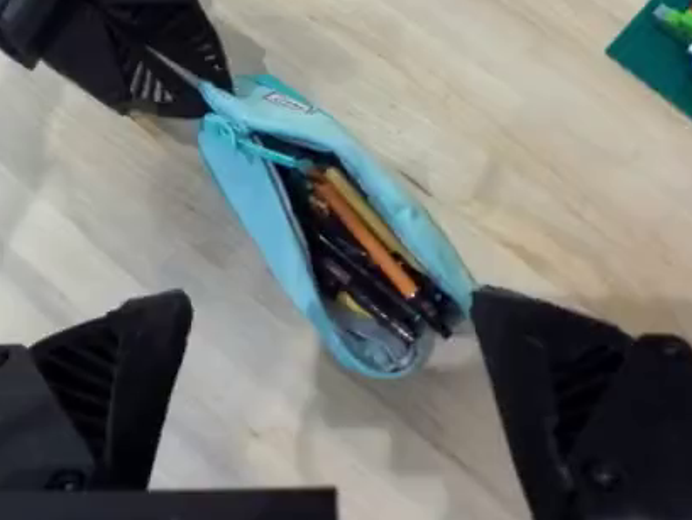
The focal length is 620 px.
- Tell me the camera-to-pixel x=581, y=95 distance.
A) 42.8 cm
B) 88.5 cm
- A
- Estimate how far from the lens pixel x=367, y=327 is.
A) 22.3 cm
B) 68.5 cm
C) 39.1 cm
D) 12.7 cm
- C
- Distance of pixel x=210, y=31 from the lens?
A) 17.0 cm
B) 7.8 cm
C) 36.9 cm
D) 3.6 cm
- C
